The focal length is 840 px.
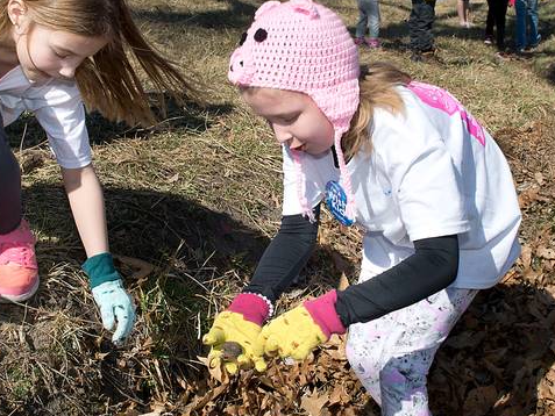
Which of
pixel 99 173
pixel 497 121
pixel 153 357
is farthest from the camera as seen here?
pixel 497 121

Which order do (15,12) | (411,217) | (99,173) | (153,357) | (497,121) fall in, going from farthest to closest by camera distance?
(497,121) → (99,173) → (153,357) → (15,12) → (411,217)

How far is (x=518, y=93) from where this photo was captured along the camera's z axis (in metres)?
7.53

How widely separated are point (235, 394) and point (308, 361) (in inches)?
15.1

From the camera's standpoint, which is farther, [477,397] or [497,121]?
[497,121]

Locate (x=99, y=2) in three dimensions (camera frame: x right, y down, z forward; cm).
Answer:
(-56, -65, 265)

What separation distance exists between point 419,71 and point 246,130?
3435 mm

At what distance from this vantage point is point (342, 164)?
2212 millimetres

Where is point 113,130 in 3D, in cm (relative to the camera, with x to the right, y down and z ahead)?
(-93, -44, 480)

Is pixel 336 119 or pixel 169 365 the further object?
pixel 169 365

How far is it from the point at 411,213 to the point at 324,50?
48 centimetres

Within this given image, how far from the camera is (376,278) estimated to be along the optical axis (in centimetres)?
222

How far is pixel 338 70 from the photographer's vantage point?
2168mm

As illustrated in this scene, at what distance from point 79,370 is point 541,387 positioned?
74.1 inches

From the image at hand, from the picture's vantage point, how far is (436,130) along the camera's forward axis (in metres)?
2.26

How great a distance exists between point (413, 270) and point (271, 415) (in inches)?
61.4

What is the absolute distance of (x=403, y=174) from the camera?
2.20 meters

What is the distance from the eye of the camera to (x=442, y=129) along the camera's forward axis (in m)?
2.33

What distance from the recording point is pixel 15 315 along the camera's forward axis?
3062 millimetres

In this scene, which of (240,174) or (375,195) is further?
(240,174)

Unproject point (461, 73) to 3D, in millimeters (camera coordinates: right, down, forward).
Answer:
(1807, -1320, 8107)

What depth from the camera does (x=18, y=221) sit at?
300 cm

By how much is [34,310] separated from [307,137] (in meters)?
1.39
